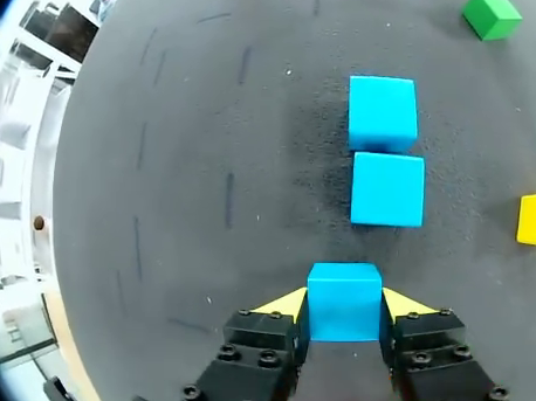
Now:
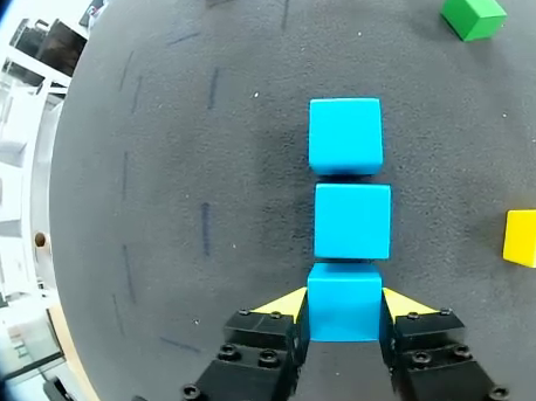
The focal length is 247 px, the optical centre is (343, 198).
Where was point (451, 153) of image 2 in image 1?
[471, 139]
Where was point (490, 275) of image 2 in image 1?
[505, 257]
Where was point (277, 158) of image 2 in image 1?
[309, 132]
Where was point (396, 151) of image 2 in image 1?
[422, 133]
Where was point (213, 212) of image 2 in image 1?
[238, 183]
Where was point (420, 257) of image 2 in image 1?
[442, 235]
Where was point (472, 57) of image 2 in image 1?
[490, 55]
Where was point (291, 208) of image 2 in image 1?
[321, 181]
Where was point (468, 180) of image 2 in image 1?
[486, 165]
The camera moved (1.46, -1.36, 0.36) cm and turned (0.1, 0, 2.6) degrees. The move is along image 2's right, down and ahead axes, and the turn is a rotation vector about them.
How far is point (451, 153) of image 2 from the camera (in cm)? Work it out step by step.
Same point in image 1: (471, 139)
Lens distortion: too large to triangulate
Depth ≈ 12.7 cm
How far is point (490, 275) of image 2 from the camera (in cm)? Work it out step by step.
Same point in image 1: (505, 257)
Lens distortion: too large to triangulate
Depth ≈ 12.3 cm
